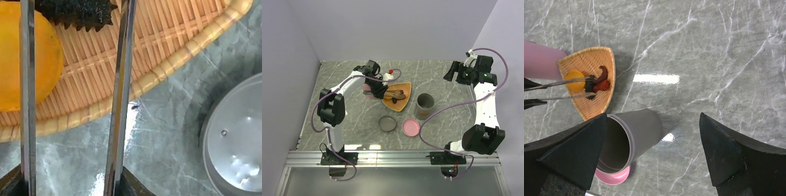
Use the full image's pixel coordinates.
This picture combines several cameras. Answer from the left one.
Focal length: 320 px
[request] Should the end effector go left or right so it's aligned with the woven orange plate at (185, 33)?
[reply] My answer: right.
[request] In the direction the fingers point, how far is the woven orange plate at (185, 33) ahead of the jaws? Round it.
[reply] It's 0.10 meters.
